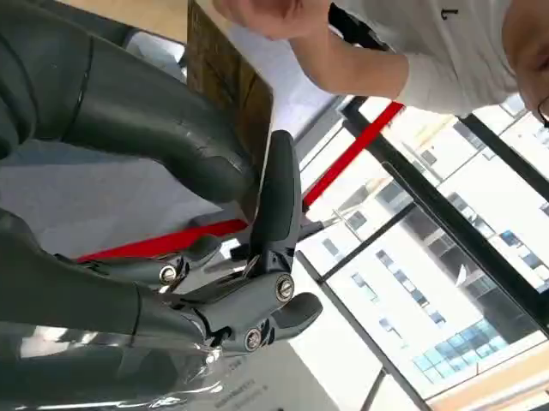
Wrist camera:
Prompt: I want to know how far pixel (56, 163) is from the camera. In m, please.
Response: It's about 1.662m away.

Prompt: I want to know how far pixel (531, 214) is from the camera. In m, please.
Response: It's about 2.943m away.

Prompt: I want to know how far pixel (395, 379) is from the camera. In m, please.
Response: It's about 3.560m away.

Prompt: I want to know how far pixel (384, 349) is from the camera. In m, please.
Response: It's about 3.836m away.

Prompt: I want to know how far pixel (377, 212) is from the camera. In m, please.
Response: It's about 3.679m away.

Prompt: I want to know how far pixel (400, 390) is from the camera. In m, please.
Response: It's about 3.493m away.

